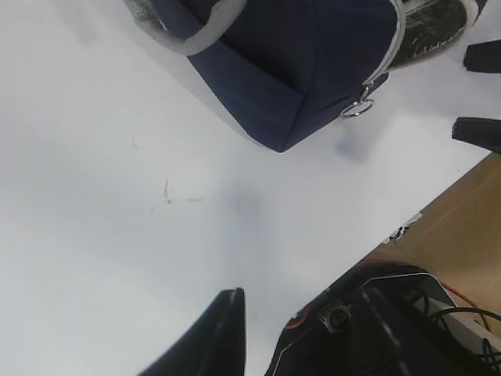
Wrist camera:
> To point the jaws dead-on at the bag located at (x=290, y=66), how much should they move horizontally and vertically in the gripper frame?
left: 4 mm, up: 53 mm
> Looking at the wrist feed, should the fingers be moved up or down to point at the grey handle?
up
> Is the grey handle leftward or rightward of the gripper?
left
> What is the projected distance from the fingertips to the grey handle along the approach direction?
~168 mm
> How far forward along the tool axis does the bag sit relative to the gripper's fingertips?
~182 mm
